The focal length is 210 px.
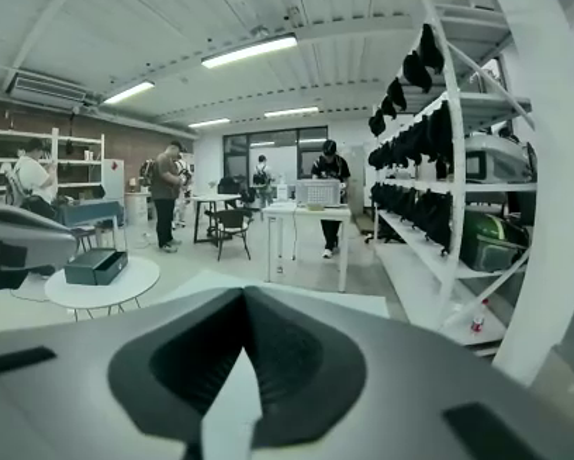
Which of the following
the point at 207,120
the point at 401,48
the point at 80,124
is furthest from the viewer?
the point at 207,120

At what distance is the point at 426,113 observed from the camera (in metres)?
1.014

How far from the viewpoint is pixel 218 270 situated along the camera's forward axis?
8.019 feet

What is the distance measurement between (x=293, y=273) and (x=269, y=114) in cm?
375.8

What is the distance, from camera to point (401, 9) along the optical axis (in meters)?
1.484

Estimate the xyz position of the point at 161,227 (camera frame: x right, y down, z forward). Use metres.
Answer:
(-1.836, 0.022, 2.799)

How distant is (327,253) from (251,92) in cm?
357.3

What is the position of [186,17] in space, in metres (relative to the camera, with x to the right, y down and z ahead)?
(-1.011, -2.291, 1.402)

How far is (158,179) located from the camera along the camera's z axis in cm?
251.3

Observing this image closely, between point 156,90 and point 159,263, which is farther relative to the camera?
point 156,90

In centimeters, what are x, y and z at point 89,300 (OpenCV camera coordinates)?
(-64.4, 28.1, 53.7)

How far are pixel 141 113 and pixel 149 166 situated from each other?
10.442 ft

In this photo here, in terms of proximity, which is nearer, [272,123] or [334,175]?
[334,175]

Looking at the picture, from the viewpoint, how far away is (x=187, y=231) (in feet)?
13.253

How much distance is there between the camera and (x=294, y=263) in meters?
2.726

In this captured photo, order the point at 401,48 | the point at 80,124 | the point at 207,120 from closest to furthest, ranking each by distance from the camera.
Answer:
1. the point at 401,48
2. the point at 80,124
3. the point at 207,120

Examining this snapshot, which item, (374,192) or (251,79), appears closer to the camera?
(374,192)

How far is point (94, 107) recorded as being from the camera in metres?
2.695

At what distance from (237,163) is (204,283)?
480.4 cm

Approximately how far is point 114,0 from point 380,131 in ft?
10.636

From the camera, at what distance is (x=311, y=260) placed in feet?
9.286

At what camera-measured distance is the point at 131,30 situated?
4.355 feet

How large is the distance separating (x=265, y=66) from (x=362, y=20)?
5.651 ft
